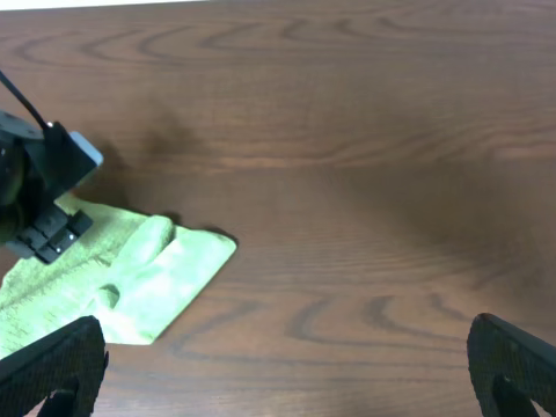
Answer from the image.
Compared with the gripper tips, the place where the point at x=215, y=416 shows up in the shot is lower.
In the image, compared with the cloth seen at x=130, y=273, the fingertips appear lower.
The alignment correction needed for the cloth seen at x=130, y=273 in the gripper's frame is 17.4 cm to the left and 17.7 cm down.
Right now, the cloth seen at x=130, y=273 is 37.9 cm from the gripper tips.
